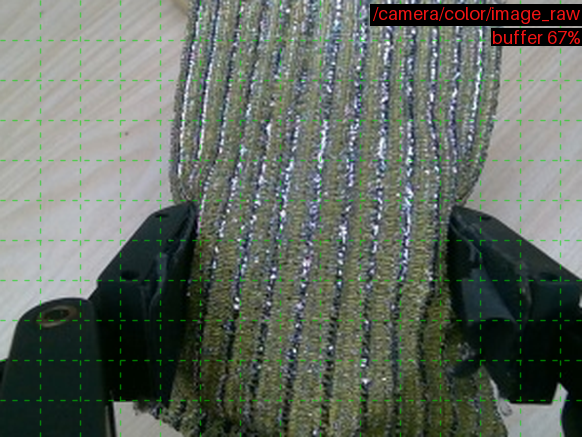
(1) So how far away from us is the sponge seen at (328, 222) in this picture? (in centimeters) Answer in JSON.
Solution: {"result_cm": 8.9}
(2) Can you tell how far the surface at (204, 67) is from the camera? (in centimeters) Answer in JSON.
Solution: {"result_cm": 10.3}
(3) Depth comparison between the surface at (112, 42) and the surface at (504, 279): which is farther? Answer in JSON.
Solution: {"result": "surface at (112, 42)"}
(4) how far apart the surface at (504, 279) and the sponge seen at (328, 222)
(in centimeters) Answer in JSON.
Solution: {"result_cm": 3.4}
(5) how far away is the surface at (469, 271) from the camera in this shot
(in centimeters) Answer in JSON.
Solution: {"result_cm": 8.3}
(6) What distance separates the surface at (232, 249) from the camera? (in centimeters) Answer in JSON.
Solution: {"result_cm": 9.1}
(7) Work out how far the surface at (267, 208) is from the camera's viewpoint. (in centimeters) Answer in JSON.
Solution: {"result_cm": 9.1}
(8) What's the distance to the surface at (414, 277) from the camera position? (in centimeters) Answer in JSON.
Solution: {"result_cm": 8.7}
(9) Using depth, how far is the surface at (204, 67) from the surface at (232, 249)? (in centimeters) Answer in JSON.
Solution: {"result_cm": 4.6}
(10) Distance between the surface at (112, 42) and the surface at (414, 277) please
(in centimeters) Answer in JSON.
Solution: {"result_cm": 19.5}
